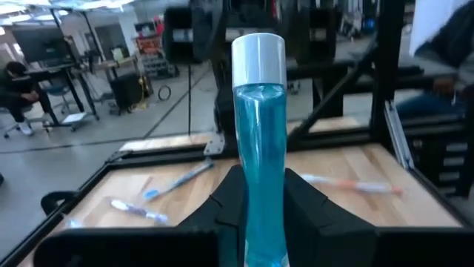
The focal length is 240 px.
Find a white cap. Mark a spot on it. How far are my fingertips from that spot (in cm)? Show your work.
Where the fingertips would meet: pixel (261, 177), depth ≈ 11.0 cm
White cap: pixel (259, 58), depth ≈ 8.9 cm
Forward = object depth - fingertip depth = 8.9 - 11.0 = -2.1 cm
Right of the fingertips ≈ -0.2 cm
Down from the fingertips ≈ -4.8 cm
Total distance = sqrt(forward^2 + right^2 + down^2) = sqrt((-2.1)^2 + (-0.2)^2 + (-4.8)^2) = 5.2 cm
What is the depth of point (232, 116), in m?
0.57
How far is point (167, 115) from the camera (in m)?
4.05
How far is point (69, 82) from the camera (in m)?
4.08
